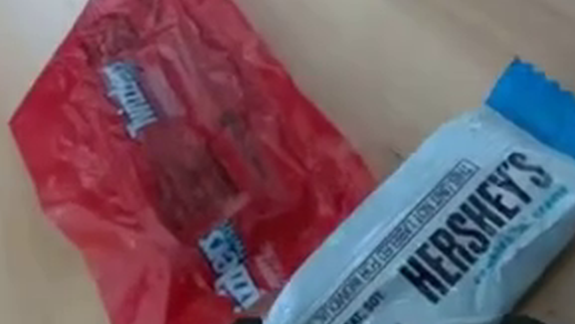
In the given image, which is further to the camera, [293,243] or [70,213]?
[70,213]

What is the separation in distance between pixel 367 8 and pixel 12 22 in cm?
10.4

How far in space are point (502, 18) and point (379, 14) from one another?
28 millimetres

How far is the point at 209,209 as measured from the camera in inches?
5.01

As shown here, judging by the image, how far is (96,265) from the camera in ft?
0.445

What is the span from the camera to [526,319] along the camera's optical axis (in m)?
0.100

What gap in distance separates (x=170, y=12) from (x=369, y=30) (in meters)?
0.049

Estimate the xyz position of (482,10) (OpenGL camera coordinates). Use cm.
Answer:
(4.2, 3.2, -14.1)

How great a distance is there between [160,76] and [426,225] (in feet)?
0.244

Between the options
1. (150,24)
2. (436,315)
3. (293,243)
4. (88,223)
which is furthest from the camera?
(150,24)

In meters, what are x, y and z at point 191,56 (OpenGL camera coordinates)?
(-0.021, 0.024, -0.152)

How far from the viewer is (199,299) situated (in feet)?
0.396

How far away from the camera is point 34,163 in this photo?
15.6 centimetres

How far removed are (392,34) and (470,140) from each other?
4.2 cm

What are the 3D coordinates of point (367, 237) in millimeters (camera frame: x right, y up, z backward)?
(14, -13, -109)

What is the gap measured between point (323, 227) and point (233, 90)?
41mm

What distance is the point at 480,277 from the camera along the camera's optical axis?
0.100 metres

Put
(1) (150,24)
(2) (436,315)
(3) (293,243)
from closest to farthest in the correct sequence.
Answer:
(2) (436,315)
(3) (293,243)
(1) (150,24)

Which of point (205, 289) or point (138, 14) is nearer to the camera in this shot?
point (205, 289)

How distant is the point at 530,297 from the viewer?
10.6 cm

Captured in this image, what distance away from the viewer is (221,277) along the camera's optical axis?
0.395 feet

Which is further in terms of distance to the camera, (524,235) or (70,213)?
(70,213)

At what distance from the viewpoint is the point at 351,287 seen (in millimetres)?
105
